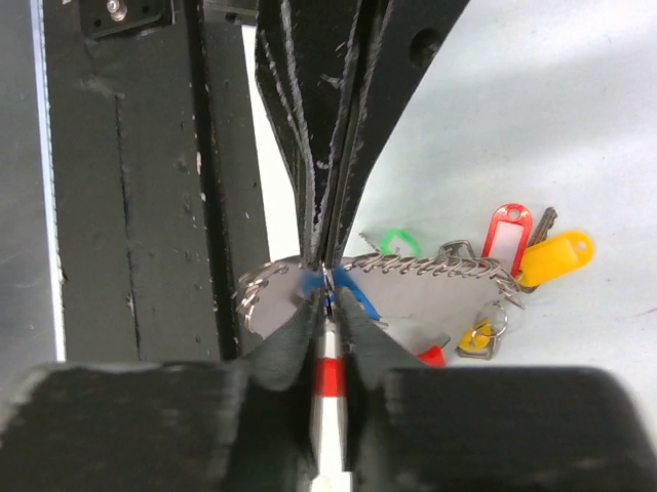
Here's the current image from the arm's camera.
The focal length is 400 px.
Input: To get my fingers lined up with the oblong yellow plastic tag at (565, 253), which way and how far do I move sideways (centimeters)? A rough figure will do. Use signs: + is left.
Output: -14
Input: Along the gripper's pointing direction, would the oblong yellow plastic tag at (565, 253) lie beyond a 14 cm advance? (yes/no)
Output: no
